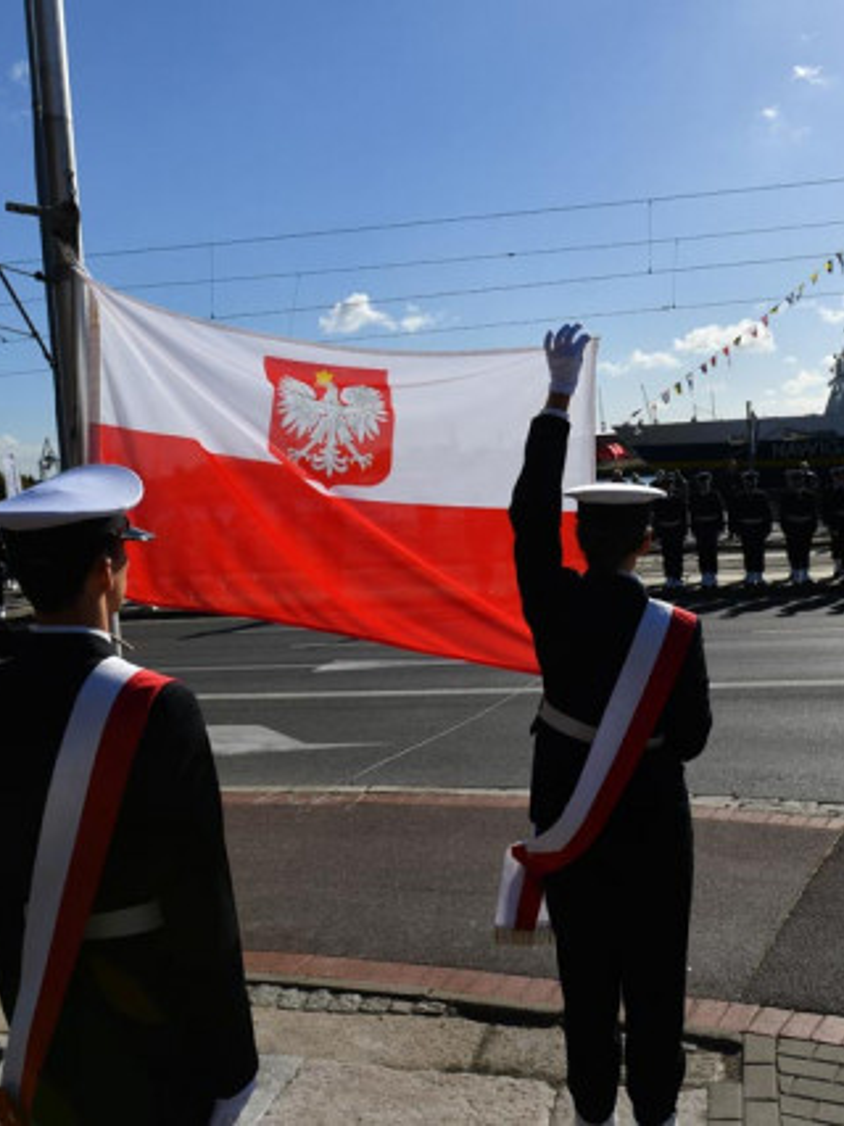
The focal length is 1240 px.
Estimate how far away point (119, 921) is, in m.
2.197
